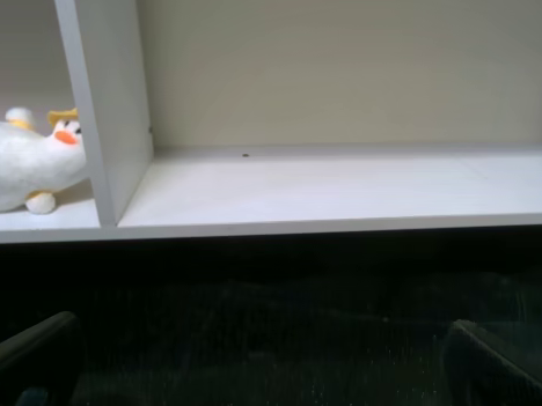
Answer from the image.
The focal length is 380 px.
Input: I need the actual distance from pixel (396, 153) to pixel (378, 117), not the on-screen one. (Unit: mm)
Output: 54
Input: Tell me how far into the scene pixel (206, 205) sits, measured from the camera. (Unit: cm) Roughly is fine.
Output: 34
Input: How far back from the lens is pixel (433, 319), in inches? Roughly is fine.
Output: 13
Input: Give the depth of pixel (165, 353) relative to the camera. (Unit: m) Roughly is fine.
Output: 0.30
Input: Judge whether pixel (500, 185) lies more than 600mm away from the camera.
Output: No
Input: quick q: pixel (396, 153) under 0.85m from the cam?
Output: Yes
